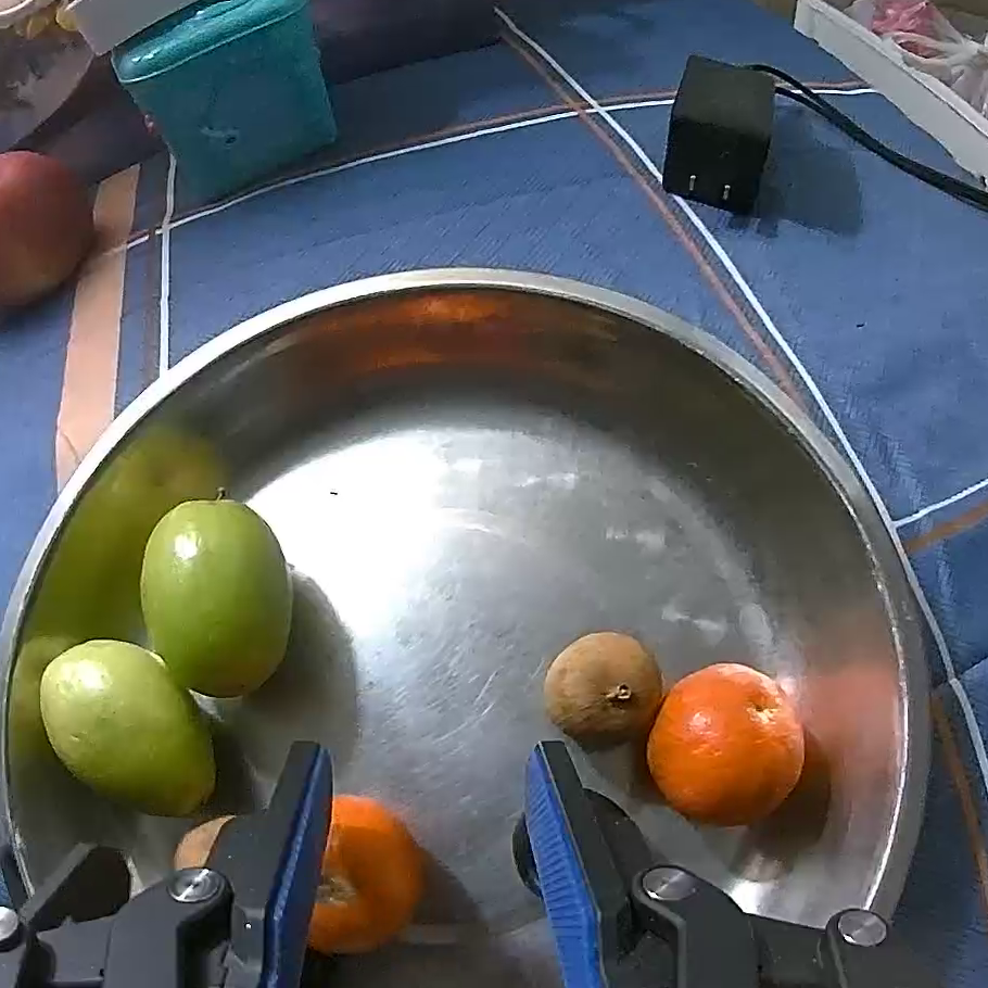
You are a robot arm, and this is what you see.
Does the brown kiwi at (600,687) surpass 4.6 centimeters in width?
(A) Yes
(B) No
B
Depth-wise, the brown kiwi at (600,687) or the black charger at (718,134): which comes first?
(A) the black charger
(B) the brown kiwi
B
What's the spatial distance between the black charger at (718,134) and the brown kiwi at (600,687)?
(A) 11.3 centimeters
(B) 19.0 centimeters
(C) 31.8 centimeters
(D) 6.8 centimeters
B
